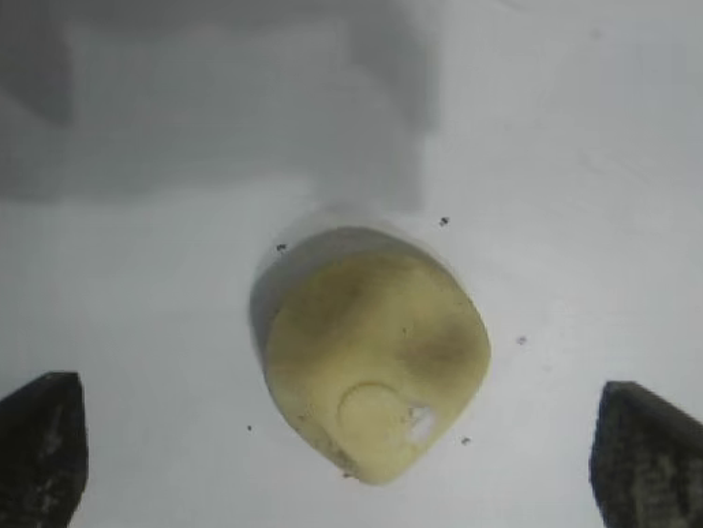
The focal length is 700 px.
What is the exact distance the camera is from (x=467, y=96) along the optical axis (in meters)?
0.206

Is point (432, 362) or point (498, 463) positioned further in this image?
point (498, 463)

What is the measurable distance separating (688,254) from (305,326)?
0.121 metres

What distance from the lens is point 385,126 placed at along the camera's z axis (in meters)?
0.207

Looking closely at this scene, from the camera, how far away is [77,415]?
0.118 meters

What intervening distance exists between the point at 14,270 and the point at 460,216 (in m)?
0.137

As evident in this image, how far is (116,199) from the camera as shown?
0.210 meters

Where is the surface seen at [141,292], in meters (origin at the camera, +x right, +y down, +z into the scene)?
(-0.065, 0.009, 0.216)

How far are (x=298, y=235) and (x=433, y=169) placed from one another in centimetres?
4.6

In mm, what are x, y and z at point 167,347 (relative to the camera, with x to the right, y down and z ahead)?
(-58, 26, 220)

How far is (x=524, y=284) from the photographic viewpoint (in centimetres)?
21.9

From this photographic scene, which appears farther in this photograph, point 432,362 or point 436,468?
point 436,468

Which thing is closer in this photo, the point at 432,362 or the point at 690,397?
the point at 432,362

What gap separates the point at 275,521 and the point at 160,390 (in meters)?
0.058

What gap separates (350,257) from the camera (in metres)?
0.211

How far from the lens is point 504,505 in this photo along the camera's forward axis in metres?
0.235

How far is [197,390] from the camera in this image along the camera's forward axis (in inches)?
8.81

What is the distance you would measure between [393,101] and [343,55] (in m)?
0.020

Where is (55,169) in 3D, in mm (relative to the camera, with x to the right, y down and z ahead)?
(-88, -28, 208)

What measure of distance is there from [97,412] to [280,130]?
0.107m

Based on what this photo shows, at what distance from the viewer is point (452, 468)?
0.232 m
